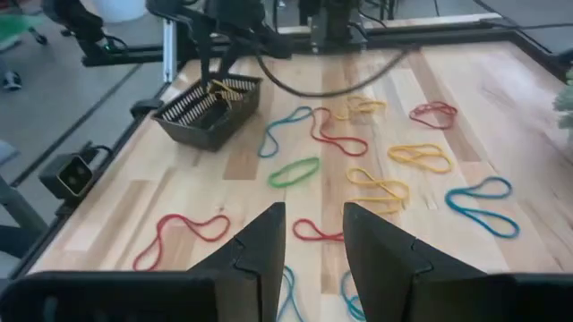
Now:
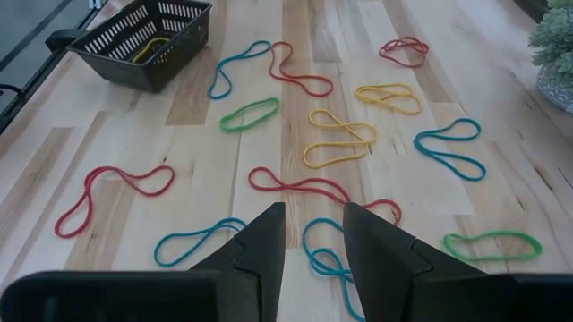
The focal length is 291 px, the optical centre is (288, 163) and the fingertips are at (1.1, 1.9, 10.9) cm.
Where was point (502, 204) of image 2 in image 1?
[538, 262]
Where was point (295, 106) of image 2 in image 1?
[334, 165]
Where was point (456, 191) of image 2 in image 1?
[489, 248]
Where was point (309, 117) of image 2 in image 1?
[346, 175]
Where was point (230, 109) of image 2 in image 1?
[277, 166]
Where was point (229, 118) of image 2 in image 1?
[276, 174]
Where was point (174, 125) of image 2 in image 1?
[229, 180]
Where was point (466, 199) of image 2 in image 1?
[499, 255]
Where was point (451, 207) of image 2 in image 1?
[485, 263]
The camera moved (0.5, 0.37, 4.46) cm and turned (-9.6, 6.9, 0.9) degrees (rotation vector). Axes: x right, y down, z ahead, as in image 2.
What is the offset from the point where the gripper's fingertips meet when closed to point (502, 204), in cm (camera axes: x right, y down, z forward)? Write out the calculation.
Match in image 1: (538, 262)
Lens distortion: small
Corrected for the turn = (538, 262) rotated by (9.6, -6.9, -0.9) degrees = (476, 201)
Shift in x = 476 - 502 = -26 px
Pixels from centre = 476 - 288 = 188 px
Depth = (focal length * move right - pixels from centre * move ahead) / shift = (291 * 0.5 - 188 * 4.46) / (-26) = (145.5 - 838.48) / (-26) = -692.98 / (-26) = 26.7 cm
Right of the camera ~ 19.9 cm
Down from the camera ~ 3.8 cm
Offset = (right, down, depth) - fingertips = (19.9, 3.8, 26.7) - (1.1, 1.9, 10.9) = (18.8, 1.9, 15.8) cm
Would the fingertips close on that exact spot? no
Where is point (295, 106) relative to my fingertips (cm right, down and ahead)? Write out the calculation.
Match in image 1: (334, 165)
Lens distortion: small, but the parallax is too slight for a reliable depth
Estimated depth ~ 34.6 cm
Right of the camera = (x - centre x) * depth / focal length = (295 - 288) * 34.6 / 291 = 0.8 cm
Down from the camera = (y - centre y) * depth / focal length = (106 - 163) * 34.6 / 291 = -6.8 cm
Offset = (right, down, depth) - fingertips = (0.8, -6.8, 34.6) - (1.1, 1.9, 10.9) = (-0.3, -8.7, 23.7) cm
Would the fingertips close on that exact spot? no
